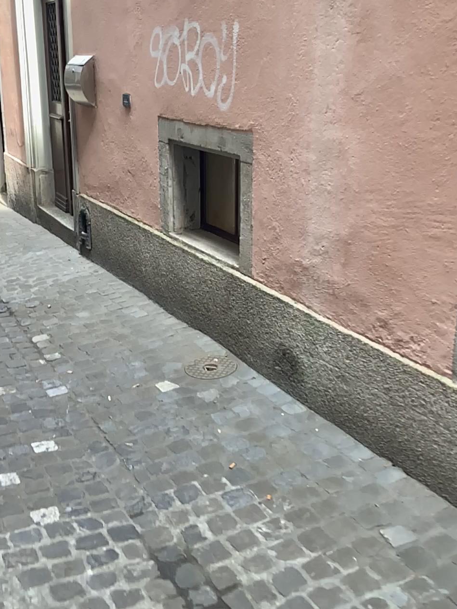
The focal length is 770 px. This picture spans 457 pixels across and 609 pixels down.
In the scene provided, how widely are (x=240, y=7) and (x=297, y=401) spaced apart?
1.70 meters

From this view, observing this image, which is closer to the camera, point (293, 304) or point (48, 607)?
point (48, 607)

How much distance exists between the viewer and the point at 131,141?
453 cm

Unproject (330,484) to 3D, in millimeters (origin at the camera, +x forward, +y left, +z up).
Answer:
(2643, -342, -606)

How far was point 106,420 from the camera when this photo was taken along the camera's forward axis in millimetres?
3201

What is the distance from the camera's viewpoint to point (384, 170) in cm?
257

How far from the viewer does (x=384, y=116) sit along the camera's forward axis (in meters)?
2.52

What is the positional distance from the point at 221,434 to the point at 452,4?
1.74 metres

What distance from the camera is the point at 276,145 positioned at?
3.15m

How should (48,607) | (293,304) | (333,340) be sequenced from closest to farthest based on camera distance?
(48,607)
(333,340)
(293,304)

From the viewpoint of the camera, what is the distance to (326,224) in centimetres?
291

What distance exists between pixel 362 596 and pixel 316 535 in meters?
0.29

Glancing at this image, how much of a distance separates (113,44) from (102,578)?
3.40 m

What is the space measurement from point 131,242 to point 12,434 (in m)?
1.91

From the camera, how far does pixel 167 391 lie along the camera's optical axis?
3.43m

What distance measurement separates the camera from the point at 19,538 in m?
2.40

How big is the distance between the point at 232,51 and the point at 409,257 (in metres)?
1.40

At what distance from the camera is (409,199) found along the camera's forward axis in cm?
249

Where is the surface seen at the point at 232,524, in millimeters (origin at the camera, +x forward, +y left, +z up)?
(2485, -13, -698)

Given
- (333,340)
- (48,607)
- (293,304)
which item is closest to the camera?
(48,607)

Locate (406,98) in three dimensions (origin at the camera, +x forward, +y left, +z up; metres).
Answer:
(2.42, -0.56, 0.65)
